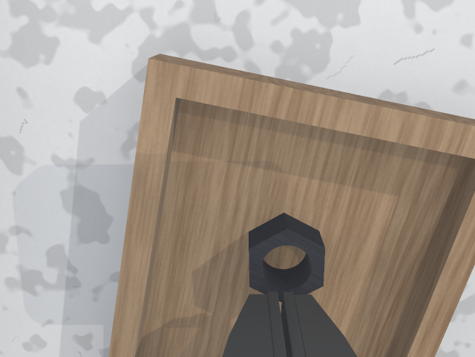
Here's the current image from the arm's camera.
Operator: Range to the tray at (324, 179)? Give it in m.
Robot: 0.099 metres
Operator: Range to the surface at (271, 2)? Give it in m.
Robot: 0.090 metres
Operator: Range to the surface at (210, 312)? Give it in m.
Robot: 0.111 metres
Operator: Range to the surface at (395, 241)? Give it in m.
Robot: 0.104 metres
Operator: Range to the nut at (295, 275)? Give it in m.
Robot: 0.103 metres
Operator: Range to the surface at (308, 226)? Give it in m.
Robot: 0.102 metres
